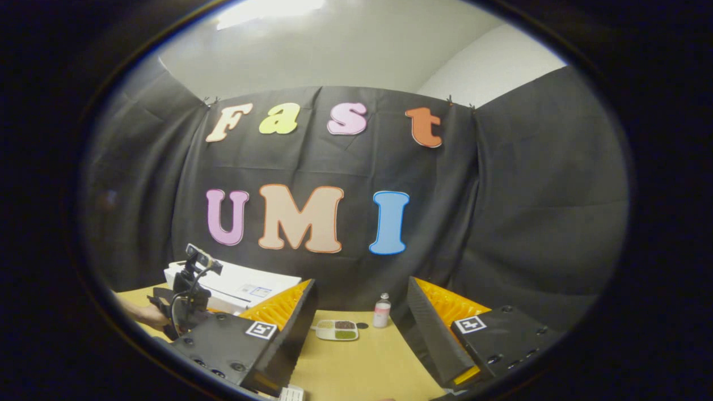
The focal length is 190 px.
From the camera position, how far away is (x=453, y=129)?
30.46 inches

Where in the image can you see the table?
(358, 366)

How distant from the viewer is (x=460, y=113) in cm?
77.8

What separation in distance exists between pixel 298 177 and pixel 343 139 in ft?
0.913

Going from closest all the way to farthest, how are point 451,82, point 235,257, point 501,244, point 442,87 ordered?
point 501,244 → point 235,257 → point 451,82 → point 442,87

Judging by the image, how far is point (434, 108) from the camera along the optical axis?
0.816 metres

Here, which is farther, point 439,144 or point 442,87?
point 442,87

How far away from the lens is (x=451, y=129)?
0.778 meters

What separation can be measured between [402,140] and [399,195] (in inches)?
11.68

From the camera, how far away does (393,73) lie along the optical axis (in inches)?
59.46

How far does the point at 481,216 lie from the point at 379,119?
2.316 ft

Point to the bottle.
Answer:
(382,309)

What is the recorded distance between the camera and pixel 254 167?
73.9 centimetres

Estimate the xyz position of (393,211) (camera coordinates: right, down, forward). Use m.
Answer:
(0.158, 0.051, 0.750)

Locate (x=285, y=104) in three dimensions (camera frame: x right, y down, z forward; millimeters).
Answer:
(-392, -600, 803)

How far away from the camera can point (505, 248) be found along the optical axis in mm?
501

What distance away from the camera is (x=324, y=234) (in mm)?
719

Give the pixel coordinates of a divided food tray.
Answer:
(337, 329)

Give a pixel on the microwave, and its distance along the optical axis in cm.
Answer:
(247, 283), 42.9 cm

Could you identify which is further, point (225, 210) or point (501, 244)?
point (225, 210)

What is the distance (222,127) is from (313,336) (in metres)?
1.268
